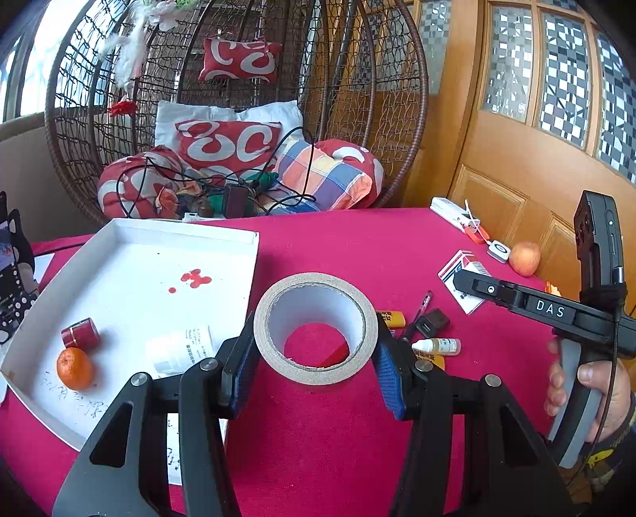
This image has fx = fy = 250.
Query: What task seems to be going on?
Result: A gripper seems to be picking up or moving a roll of tape on a table.
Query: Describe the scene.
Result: A gripper reaches over a table with a bright pink-red cloth, holding a roll of tape near a white tray with an orange and a bottle. Other small items are scattered on the right, where a hand holds another device. Behind the table are a wicker chair with cushions and a wooden door with patterned glass.
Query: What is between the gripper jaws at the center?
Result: A roll of tape
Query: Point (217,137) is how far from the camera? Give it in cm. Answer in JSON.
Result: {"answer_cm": 69.9}
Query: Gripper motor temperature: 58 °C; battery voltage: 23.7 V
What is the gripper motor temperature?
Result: The gripper motor temperature is 58 °C.
